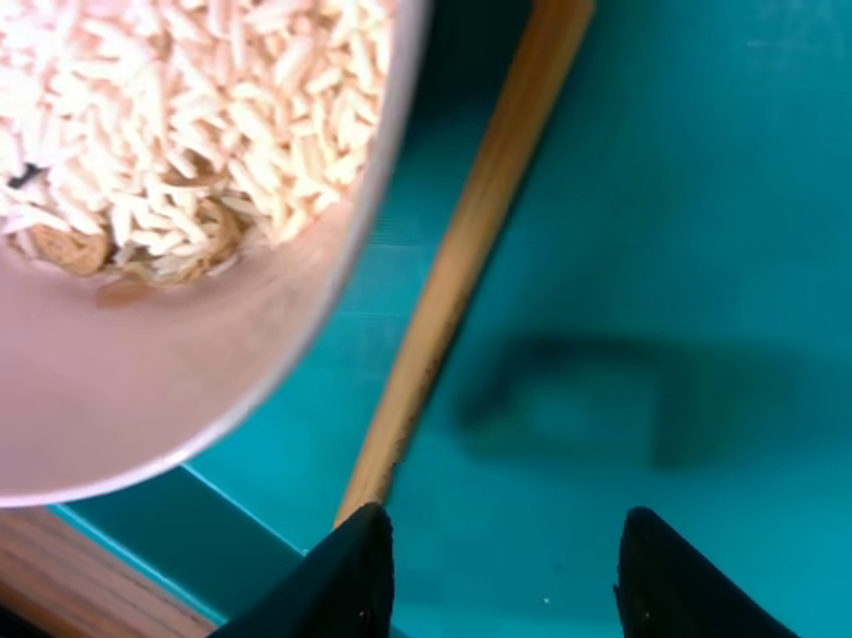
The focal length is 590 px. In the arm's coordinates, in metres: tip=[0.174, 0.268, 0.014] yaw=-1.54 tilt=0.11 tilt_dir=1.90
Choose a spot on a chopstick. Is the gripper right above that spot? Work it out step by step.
Chopstick: pixel (454, 272)
Going straight down, the gripper lands at: (512, 468)
Offset right in the image ≈ -0.009 m
Offset up in the image ≈ 0.039 m
Image right, in the arm's axes = (cos(yaw), sin(yaw)) = (cos(-1.54), sin(-1.54)) = (0.031, -1.000)
Image up, in the arm's axes = (-sin(yaw), cos(yaw)) = (1.000, 0.031)
Move = offset right · image right + offset up · image up = -0.009 · (0.031, -1.000) + 0.039 · (1.000, 0.031) = (0.039, 0.010) m
New position = tip + move = (0.174, 0.268) + (0.039, 0.010) = (0.213, 0.278) m
Distance to move = √(0.039² + 0.010²) = 0.040 m
Lined up (within 0.02 m)? 0.040 ≥ 0.02, so no
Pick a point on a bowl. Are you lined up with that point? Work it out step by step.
Bowl: pixel (149, 181)
Going straight down, the gripper lands at: (512, 468)
Offset right in the image ≈ -0.048 m
Offset up in the image ≈ 0.056 m
Image right, in the arm's axes = (cos(yaw), sin(yaw)) = (cos(-1.54), sin(-1.54)) = (0.031, -1.000)
Image up, in the arm's axes = (-sin(yaw), cos(yaw)) = (1.000, 0.031)
Move = offset right · image right + offset up · image up = -0.048 · (0.031, -1.000) + 0.056 · (1.000, 0.031) = (0.055, 0.050) m
New position = tip + move = (0.174, 0.268) + (0.055, 0.050) = (0.229, 0.318) m
Distance to move = √(0.055² + 0.050²) = 0.074 m
Lined up (within 0.02 m)? 0.074 ≥ 0.02, so no
